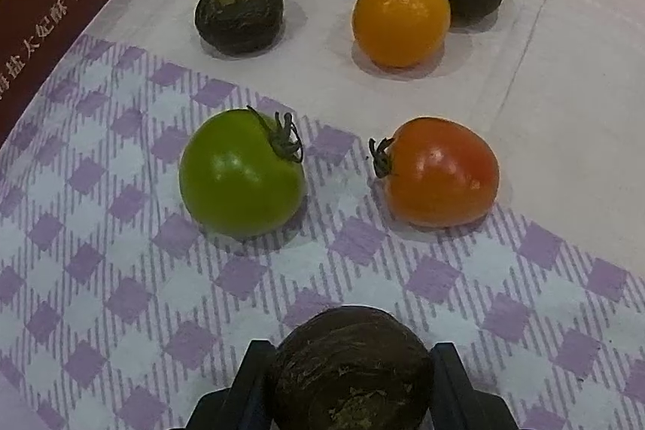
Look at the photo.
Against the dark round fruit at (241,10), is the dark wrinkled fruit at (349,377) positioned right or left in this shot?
right
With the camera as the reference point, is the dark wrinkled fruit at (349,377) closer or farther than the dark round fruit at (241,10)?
closer
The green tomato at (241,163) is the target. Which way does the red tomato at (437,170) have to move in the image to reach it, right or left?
left
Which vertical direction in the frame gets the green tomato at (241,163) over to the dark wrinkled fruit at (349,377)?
down
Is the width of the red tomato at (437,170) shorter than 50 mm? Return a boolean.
true
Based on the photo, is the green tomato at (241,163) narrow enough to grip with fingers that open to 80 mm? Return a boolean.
true
